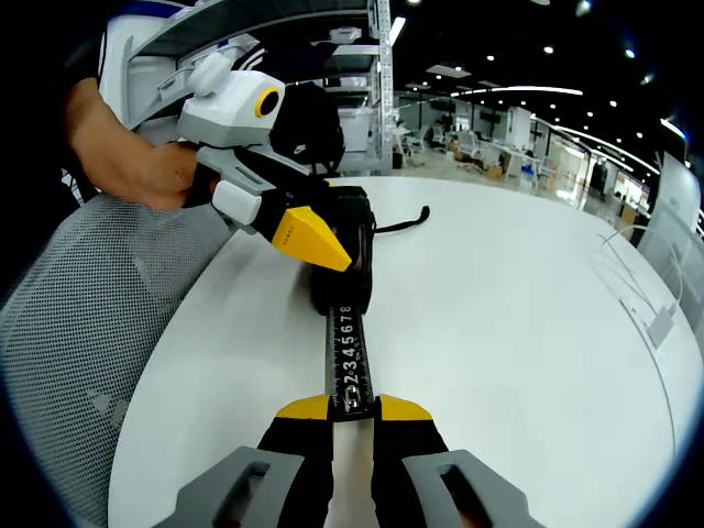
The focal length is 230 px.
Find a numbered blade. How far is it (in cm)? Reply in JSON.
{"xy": [350, 380], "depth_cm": 12.1}
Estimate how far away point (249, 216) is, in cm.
12.7
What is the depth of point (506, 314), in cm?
17.4
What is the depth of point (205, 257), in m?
0.261
